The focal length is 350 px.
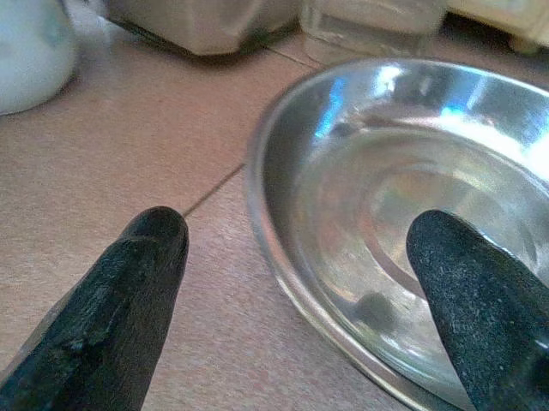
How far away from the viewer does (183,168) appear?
0.157 metres

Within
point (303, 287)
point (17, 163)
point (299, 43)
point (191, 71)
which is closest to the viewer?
point (303, 287)

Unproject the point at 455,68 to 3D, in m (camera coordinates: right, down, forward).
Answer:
(0.087, -0.067, 0.167)

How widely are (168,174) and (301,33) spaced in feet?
0.504

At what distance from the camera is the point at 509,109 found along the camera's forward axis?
166 millimetres

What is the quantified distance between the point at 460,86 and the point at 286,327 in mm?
145

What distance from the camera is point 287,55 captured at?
0.731 feet

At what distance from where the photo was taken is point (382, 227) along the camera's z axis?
14.2 centimetres

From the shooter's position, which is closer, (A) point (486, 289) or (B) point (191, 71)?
(A) point (486, 289)

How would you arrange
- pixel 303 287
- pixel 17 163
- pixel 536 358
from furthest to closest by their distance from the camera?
pixel 17 163 → pixel 303 287 → pixel 536 358

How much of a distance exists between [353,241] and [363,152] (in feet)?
0.168

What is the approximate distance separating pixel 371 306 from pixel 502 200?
3.41 inches

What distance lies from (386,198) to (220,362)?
0.313ft

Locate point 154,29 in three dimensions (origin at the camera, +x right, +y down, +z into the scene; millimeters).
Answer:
(-74, -105, 203)

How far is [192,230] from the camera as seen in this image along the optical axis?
0.136 meters

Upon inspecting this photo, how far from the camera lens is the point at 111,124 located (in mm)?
173

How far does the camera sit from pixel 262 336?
0.111 metres

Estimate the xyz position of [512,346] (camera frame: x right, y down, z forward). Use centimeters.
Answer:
(4.2, 2.5, 6.1)

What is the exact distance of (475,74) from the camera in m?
0.166

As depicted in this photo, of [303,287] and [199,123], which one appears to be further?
[199,123]

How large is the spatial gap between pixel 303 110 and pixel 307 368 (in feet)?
0.344

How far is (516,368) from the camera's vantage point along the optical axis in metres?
0.060

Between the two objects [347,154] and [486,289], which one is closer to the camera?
[486,289]
